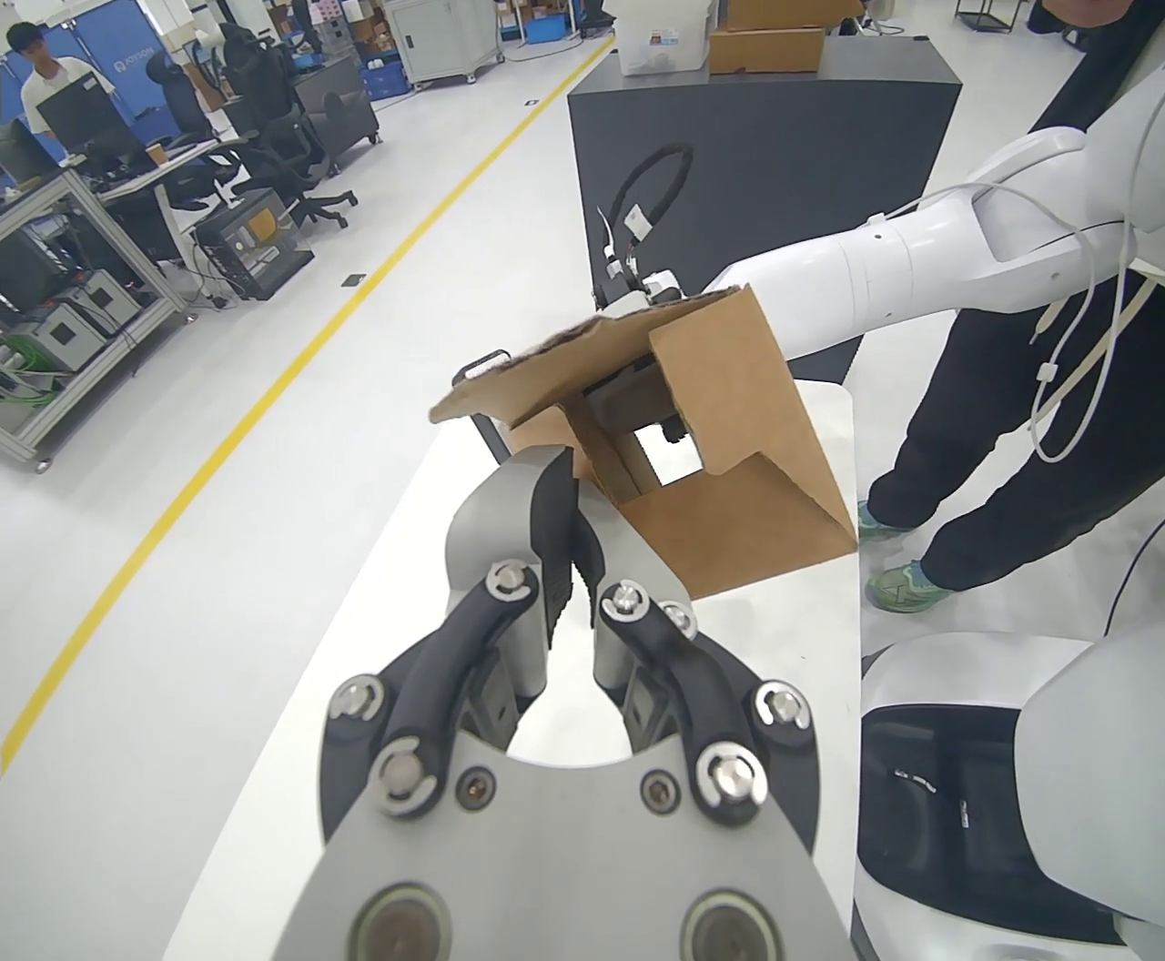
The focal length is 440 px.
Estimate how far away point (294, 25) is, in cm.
318.3
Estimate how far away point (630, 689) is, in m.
0.088
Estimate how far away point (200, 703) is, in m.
1.197
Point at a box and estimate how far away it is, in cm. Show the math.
Pixel: (754, 51)
Edges: (710, 52), (822, 50)
Size in pixels = sqrt((822 - 710)^2 + (52 - 50)^2) = 112 px
Real size: about 20.8 cm
Depth = focal length * real size / size in pixels = 440 * 20.8 / 112 = 81.7 cm
